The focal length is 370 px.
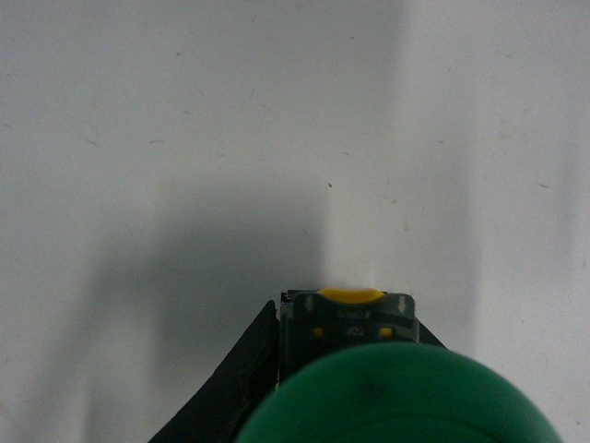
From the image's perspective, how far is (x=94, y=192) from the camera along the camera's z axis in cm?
10.5

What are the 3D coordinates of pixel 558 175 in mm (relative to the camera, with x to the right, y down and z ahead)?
(80, -16, 115)

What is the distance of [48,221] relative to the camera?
0.10 metres

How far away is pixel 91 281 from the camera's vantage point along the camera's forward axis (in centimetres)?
10.5

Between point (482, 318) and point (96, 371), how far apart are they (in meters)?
0.11

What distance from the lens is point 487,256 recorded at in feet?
0.37

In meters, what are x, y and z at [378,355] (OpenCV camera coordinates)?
(0.013, 0.022, 0.063)

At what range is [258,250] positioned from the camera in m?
0.11

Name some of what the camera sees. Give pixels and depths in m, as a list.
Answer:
- green button [395,392]: 0.057 m

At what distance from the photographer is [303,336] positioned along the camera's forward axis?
0.08 metres

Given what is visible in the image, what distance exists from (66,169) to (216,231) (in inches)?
1.80

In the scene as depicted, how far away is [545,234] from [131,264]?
12.3 cm

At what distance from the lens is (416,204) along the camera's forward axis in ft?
0.36

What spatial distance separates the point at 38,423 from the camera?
3.94 inches
